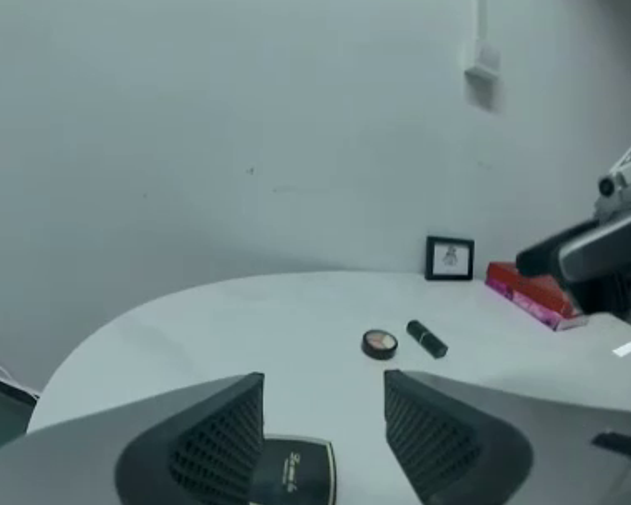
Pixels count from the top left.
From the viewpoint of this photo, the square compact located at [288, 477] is 14.7 cm away.
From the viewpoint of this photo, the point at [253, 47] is 43.5 cm away.
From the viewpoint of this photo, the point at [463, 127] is 53.4 cm away.
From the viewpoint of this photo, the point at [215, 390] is 7.3 cm away.
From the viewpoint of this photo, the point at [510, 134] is 55.0 cm away.
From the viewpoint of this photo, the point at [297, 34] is 43.6 cm away.
